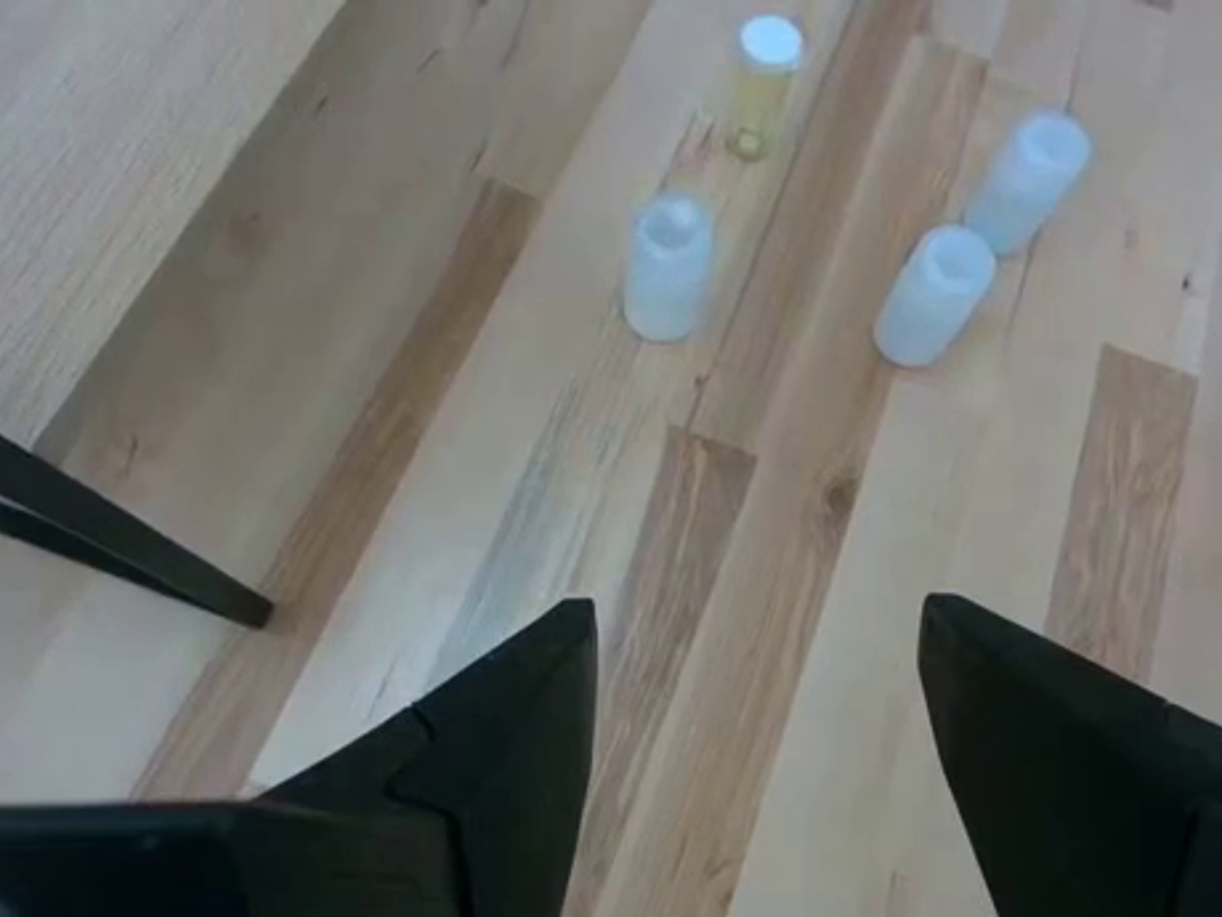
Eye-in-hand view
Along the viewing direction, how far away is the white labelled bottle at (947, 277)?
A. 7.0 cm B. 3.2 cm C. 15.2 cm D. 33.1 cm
D
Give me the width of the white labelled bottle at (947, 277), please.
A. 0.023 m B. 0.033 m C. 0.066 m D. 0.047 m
B
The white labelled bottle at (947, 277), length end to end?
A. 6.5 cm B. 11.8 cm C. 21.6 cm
A
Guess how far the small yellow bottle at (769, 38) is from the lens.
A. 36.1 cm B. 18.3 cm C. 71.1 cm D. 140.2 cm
A
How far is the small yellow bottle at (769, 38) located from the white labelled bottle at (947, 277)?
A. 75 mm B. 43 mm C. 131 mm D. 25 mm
C
